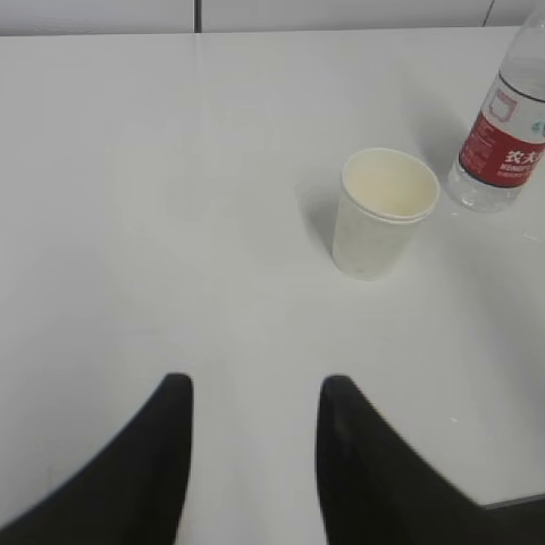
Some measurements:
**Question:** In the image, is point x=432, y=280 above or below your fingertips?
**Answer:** above

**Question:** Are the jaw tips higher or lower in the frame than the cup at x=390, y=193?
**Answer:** lower

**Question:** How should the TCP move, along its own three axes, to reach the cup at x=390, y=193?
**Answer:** 9.8 centimetres to the right, 2.9 centimetres down, 30.5 centimetres forward

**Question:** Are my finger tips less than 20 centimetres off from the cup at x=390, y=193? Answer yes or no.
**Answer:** no

